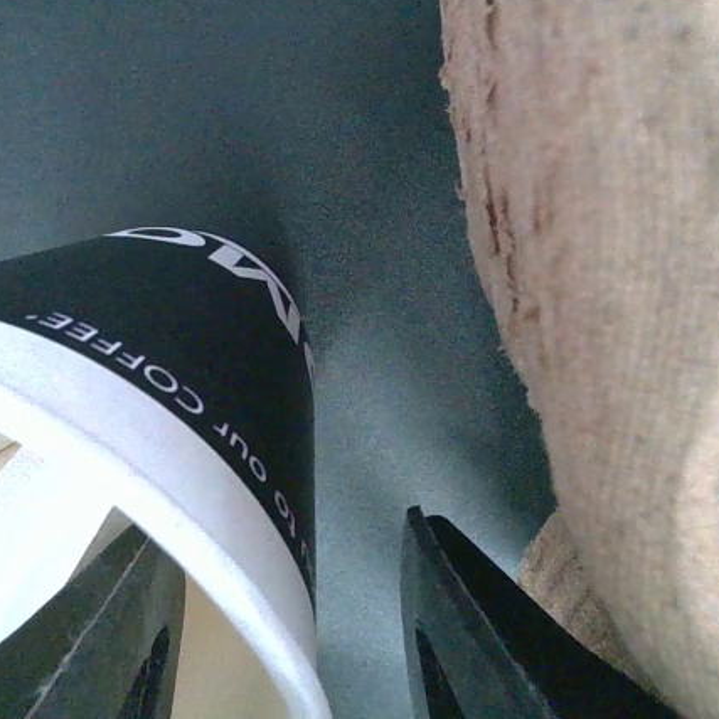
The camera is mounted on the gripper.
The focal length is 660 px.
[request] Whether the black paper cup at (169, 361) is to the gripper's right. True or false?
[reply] False
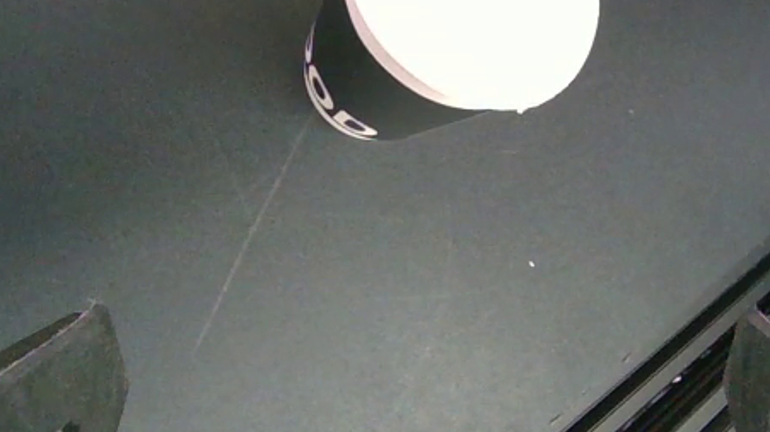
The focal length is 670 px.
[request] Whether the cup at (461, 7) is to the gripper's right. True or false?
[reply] True
